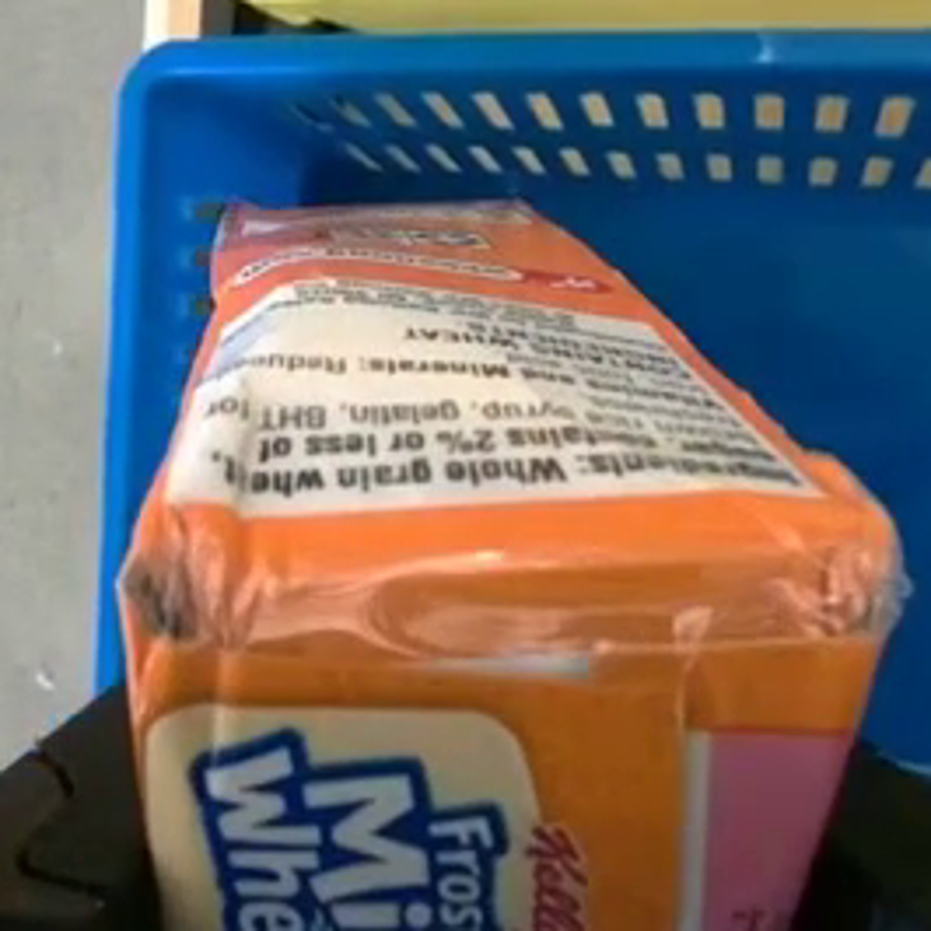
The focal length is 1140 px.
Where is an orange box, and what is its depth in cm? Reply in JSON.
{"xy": [505, 575], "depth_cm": 5.9}
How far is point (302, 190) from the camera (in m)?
0.18
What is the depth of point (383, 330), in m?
0.09
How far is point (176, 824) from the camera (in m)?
0.06
